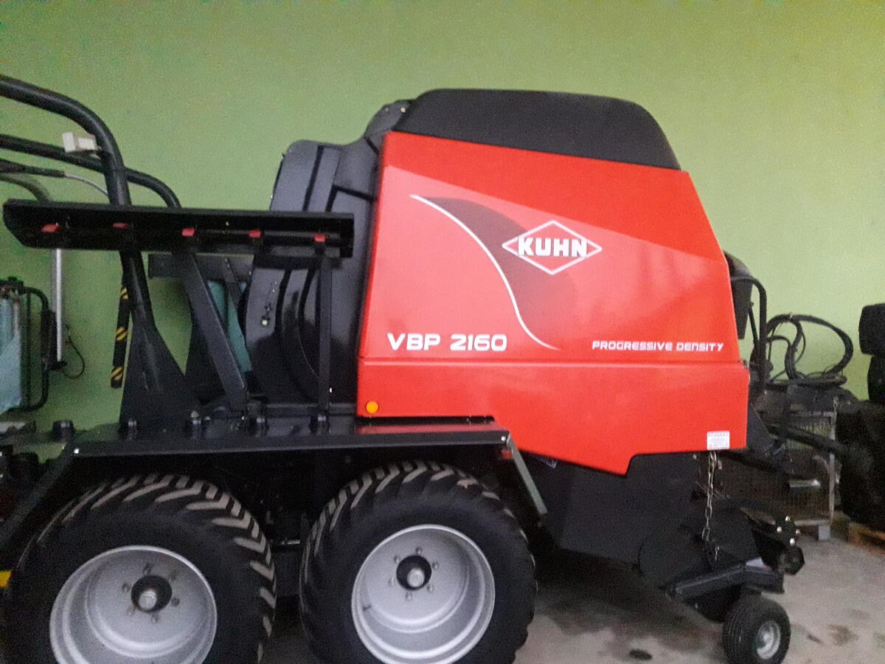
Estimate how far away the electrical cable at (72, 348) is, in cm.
472.0
